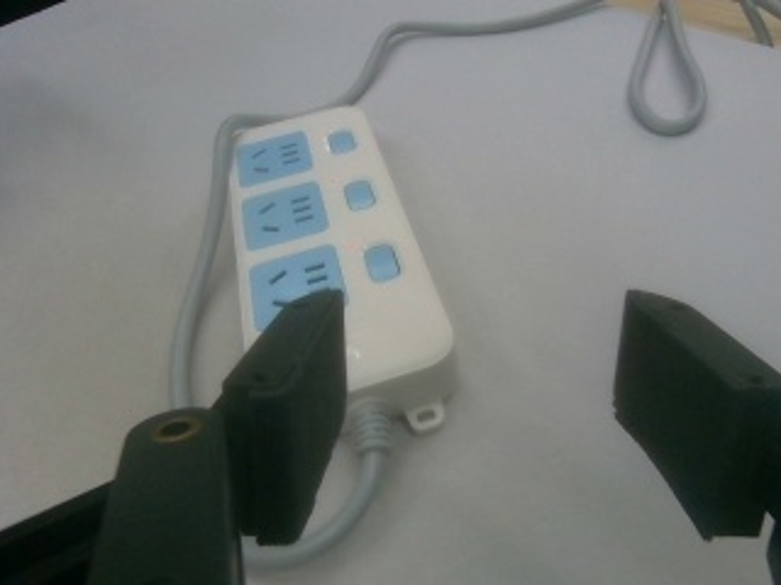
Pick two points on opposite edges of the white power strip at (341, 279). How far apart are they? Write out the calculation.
True span ≈ 6.8 cm
Endpoints: (242, 304), (422, 259)
Span in the image = √((422 − 242)² + (304 − 259)²) = 186 px
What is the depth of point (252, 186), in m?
0.24
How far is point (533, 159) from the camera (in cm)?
27.4
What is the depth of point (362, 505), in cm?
16.0
